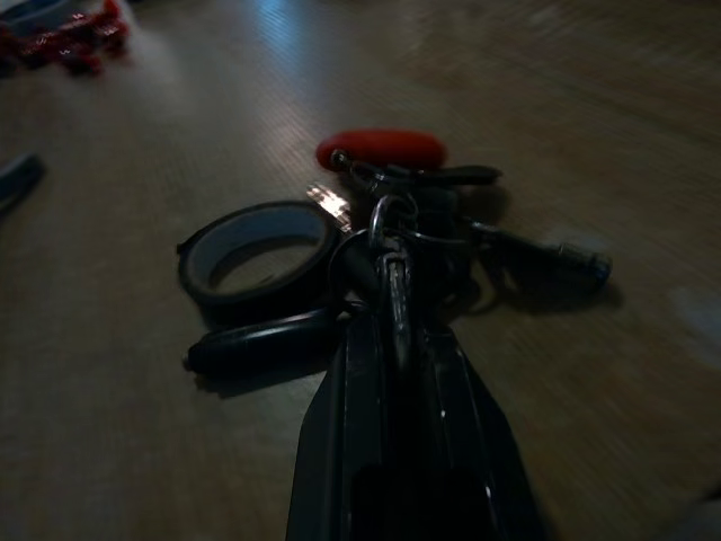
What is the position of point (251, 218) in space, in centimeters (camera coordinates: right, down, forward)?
(-3.6, -1.9, 14.9)

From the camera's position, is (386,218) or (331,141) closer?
(386,218)

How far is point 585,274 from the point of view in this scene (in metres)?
0.12

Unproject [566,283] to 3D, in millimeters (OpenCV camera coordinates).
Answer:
(54, 2, 119)

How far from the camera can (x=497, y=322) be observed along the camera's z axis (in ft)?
0.39

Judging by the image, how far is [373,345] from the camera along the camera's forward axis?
0.281 feet

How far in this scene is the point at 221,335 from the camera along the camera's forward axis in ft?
0.36

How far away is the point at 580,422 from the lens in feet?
0.31

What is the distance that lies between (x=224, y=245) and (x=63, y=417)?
66mm

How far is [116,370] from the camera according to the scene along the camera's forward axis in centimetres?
13.1

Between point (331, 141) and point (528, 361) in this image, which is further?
point (331, 141)

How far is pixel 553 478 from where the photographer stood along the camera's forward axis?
0.09 meters

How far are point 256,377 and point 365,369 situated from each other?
43 millimetres

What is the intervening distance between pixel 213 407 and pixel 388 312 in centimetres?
5.6

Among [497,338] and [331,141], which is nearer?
[497,338]

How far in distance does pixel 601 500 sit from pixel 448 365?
4.1 cm

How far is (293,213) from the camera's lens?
0.15 m

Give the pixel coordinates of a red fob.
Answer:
(382, 149)

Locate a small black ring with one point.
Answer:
(259, 255)
